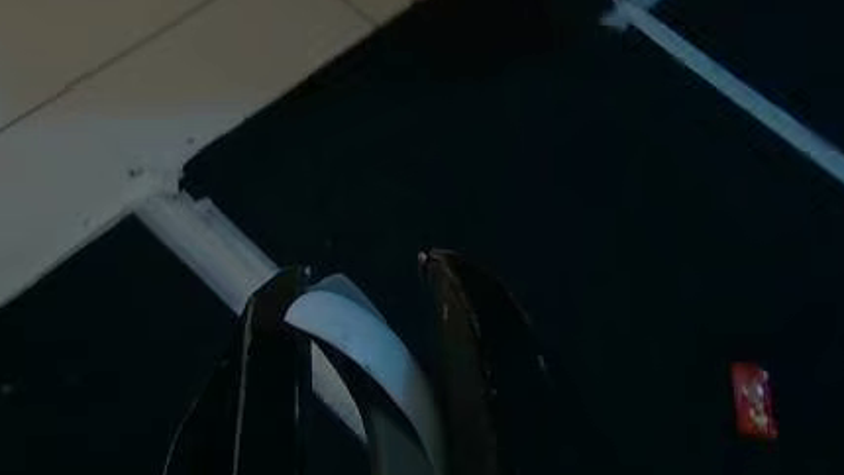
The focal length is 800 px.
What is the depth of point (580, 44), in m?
0.967
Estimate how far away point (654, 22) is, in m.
0.995
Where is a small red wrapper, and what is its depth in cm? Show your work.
Location: (754, 399)
Endpoints: (749, 362), (757, 440)
Apparent size = √((757 − 749)² + (440 − 362)²) = 78 px
Real size ≈ 7.2 cm
Depth = focal length × real size / apparent size = 800 × 7.2 / 78 = 73.8 cm
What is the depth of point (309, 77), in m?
0.916
